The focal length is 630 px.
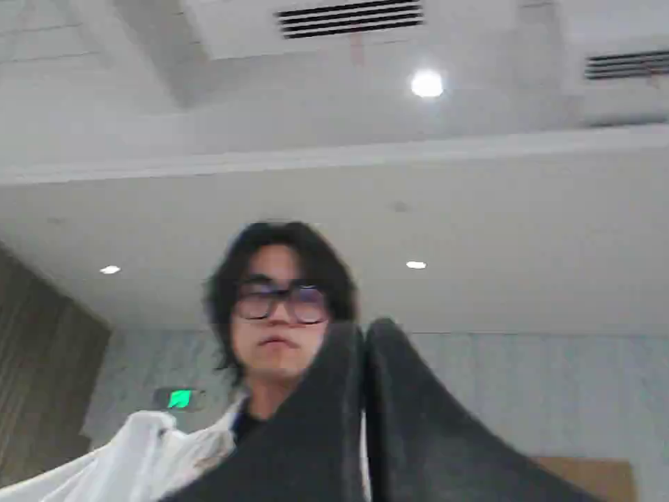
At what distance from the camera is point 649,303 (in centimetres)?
297.0

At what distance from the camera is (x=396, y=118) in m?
2.358

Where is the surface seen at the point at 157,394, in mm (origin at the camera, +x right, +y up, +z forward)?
(-1026, -833, 3763)

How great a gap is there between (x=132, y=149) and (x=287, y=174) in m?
0.693

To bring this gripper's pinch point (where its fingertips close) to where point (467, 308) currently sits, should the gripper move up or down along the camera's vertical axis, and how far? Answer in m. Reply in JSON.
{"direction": "down", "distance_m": 0.269}

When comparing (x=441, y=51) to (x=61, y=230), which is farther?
(x=61, y=230)

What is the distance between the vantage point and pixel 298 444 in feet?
0.249

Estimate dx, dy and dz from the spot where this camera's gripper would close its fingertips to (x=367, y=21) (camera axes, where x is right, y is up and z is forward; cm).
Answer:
(8.2, 63.4, 151.9)

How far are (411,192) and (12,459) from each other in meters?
2.447

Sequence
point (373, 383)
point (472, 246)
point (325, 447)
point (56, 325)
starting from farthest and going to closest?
point (56, 325)
point (472, 246)
point (373, 383)
point (325, 447)

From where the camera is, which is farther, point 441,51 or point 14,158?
point 14,158

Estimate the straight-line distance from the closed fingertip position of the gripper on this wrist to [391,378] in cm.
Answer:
3.0

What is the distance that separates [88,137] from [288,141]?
81.4 cm

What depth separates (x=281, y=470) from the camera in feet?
0.227

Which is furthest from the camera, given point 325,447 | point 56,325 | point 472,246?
point 56,325

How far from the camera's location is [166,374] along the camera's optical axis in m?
3.841

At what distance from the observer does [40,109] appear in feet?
8.060

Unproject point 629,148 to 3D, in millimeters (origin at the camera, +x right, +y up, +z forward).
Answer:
(1013, 353, 2120)

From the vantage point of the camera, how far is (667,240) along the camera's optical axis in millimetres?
2520

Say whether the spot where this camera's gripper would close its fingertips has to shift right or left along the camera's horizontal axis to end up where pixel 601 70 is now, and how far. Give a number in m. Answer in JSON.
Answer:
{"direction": "right", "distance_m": 0.843}

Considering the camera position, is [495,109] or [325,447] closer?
[325,447]

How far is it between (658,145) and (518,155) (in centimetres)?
45.6

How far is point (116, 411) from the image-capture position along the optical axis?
148.56 inches

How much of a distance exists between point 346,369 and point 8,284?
3646 millimetres

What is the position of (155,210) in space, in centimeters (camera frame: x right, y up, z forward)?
(-77.1, 17.4, 272.7)

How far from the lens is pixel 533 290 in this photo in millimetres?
2978

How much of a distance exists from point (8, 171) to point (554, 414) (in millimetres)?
2857
